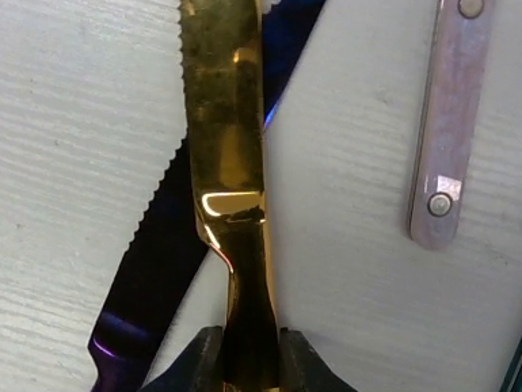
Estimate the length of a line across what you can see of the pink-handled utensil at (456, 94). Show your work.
Real span ~ 1.2 cm
Edge pixels: (426, 89), (478, 98)
Apparent span = sqrt((478 - 426)**2 + (98 - 89)**2) = 53 px
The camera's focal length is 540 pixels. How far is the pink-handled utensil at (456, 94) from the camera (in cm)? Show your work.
Depth = focal length * real span / apparent span = 540 * 1.2 / 53 = 12.2 cm
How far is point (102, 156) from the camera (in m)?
0.14
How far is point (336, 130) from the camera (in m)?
0.13
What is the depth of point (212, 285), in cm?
14.6
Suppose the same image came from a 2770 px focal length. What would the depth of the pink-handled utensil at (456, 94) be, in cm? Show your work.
Depth = focal length * real span / apparent span = 2770 * 1.2 / 53 = 62.7 cm
